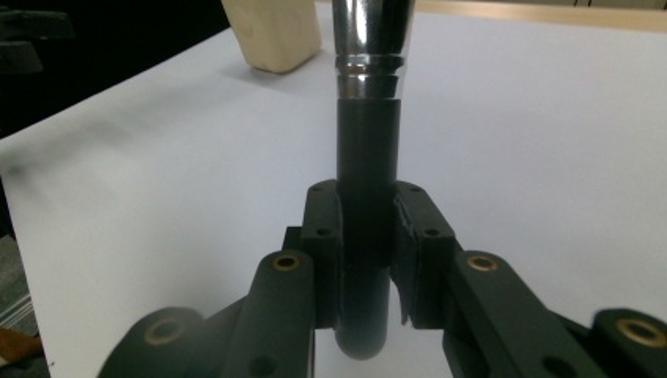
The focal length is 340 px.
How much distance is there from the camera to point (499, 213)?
0.668 ft

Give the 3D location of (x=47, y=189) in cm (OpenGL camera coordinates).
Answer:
(-28.0, -0.1, -33.4)

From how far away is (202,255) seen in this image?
0.23 metres

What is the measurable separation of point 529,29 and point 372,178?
0.37 m

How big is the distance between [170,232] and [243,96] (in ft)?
0.62

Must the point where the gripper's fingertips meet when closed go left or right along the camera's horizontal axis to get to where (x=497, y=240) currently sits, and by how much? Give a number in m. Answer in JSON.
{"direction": "right", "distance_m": 0.084}

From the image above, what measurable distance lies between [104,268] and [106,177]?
12.2cm

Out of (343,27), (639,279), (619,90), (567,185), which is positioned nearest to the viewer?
(343,27)

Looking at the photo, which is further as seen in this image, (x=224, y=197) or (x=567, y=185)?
(x=224, y=197)

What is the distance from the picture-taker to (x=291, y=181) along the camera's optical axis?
10.39 inches

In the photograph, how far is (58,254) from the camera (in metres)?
0.26

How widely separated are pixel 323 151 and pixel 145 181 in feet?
0.54

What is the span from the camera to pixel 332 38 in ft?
1.46

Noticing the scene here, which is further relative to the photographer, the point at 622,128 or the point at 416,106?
the point at 416,106

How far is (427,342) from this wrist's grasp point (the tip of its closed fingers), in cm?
9.1

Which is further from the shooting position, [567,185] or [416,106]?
[416,106]

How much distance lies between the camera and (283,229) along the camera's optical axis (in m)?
0.23

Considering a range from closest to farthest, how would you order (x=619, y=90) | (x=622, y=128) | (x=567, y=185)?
1. (x=567, y=185)
2. (x=622, y=128)
3. (x=619, y=90)

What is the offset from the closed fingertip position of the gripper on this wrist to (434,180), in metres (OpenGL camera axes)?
(0.061, 0.012, -0.121)

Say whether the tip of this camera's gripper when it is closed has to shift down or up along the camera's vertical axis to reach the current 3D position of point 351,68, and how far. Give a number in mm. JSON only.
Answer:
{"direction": "up", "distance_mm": 31}

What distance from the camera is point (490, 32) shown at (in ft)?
1.20

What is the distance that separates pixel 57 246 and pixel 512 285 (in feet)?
1.08

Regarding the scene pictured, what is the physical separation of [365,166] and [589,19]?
1.482ft

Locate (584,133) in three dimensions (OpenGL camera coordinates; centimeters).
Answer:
(17.3, 3.8, -23.3)

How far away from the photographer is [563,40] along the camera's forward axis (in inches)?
12.64

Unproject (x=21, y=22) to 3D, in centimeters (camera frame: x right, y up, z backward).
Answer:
(-30.3, 16.1, -33.1)

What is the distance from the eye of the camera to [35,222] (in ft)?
0.98
